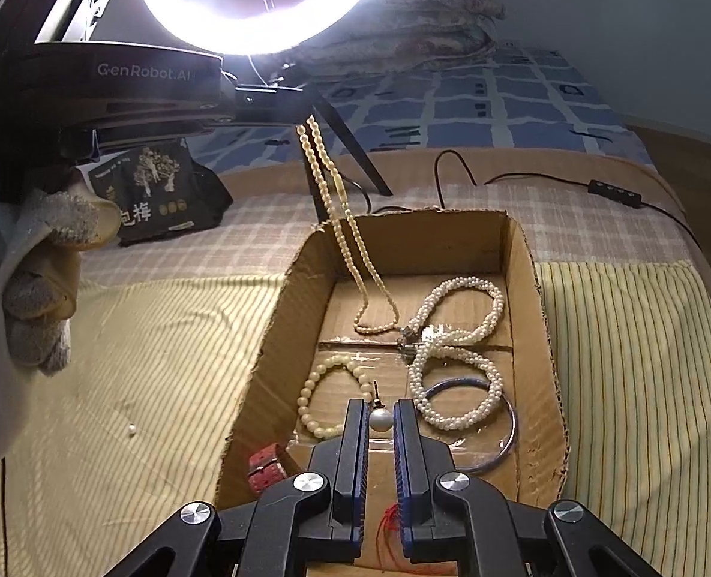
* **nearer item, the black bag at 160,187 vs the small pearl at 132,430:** small pearl
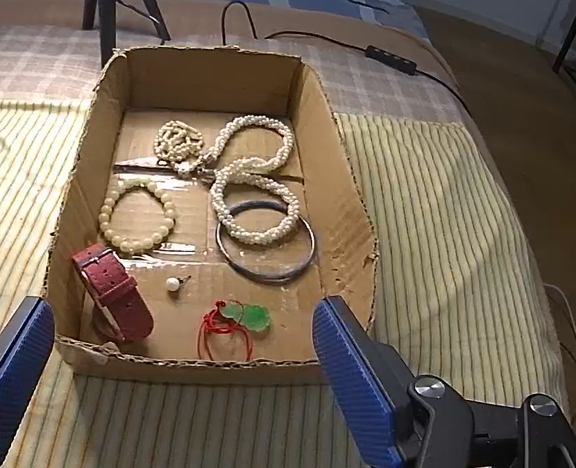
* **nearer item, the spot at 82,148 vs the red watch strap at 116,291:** red watch strap at 116,291
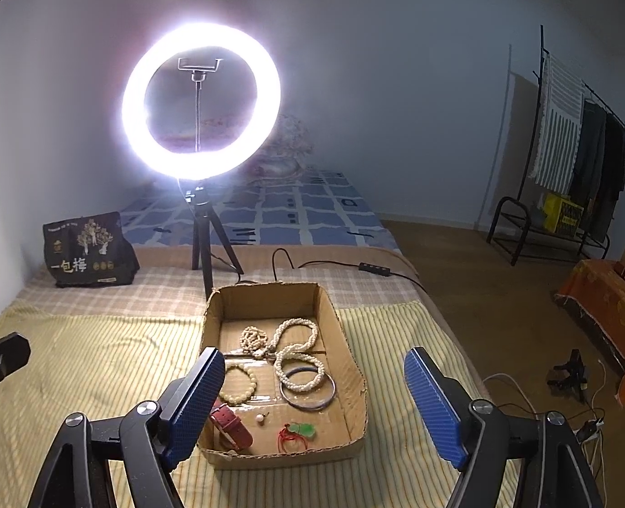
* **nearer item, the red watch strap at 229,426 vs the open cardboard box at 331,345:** red watch strap
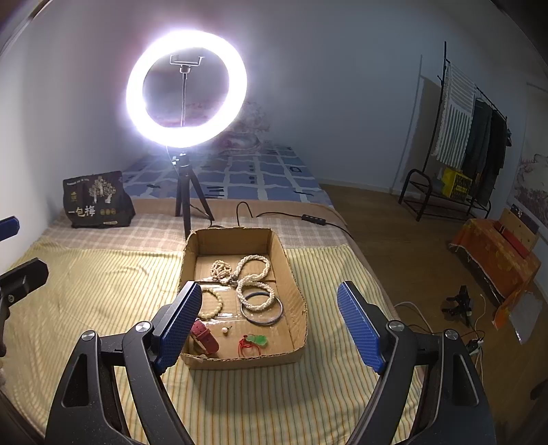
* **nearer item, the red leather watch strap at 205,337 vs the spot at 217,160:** red leather watch strap at 205,337
